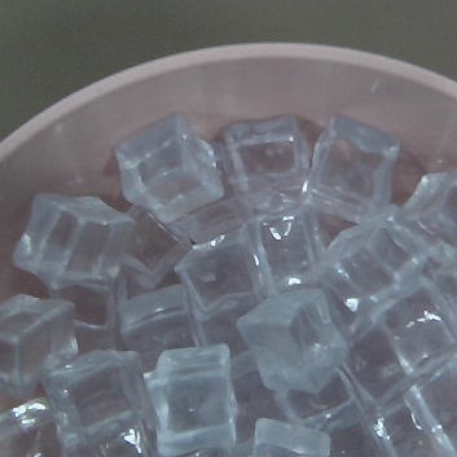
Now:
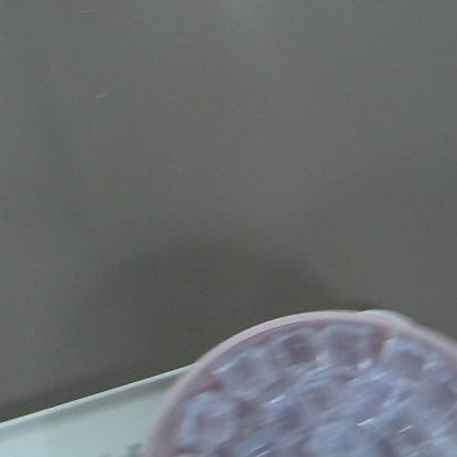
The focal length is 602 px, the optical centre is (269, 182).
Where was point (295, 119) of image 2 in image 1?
out of view
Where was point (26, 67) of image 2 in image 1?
out of view
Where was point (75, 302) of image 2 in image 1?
out of view
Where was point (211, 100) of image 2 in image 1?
out of view
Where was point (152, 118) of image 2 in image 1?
out of view
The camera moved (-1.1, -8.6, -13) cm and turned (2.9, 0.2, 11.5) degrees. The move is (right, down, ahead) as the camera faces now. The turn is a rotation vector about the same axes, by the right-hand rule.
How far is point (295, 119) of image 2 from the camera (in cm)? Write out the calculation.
Same point in image 1: out of view, so can't triangulate
Depth by eye: about 38.4 cm
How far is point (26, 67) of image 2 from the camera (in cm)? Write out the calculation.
Same point in image 1: out of view, so can't triangulate
Depth by eye: about 39.0 cm
